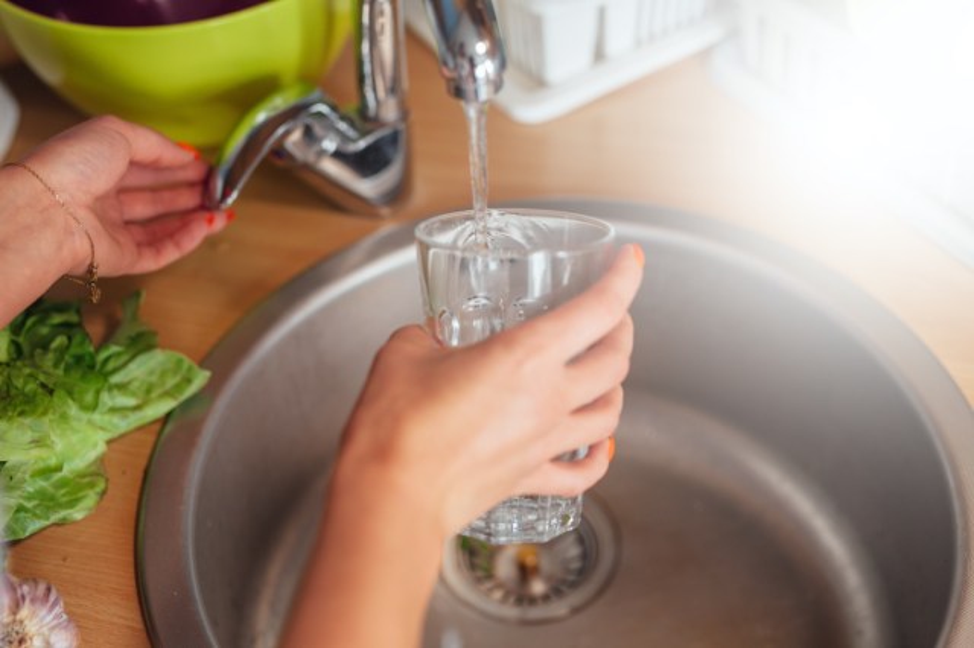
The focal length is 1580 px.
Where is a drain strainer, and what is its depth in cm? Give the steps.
Location: (534, 571)
Edges: (449, 589), (615, 552)
Apparent size = √((615 - 449)² + (589 - 552)²) = 170 px
Physical size ≈ 9.3 cm
Distance = focal length × physical size / apparent size = 1580 × 9.3 / 170 = 86.4 cm
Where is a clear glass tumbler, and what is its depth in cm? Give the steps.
Location: (507, 297)
Edges: (501, 212), (522, 540)
Apparent size = √((522 - 501)² + (540 - 212)²) = 329 px
Physical size ≈ 15.3 cm
Distance = focal length × physical size / apparent size = 1580 × 15.3 / 329 = 73.5 cm
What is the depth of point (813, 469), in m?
0.87
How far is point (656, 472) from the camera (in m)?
0.91
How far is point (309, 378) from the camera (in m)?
0.86
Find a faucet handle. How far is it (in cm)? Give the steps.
Location: (317, 152)
Edges: (227, 140), (408, 165)
Apparent size = √((408 - 227)² + (165 - 140)²) = 183 px
Physical size ≈ 10.0 cm
Distance = focal length × physical size / apparent size = 1580 × 10.0 / 183 = 86.3 cm
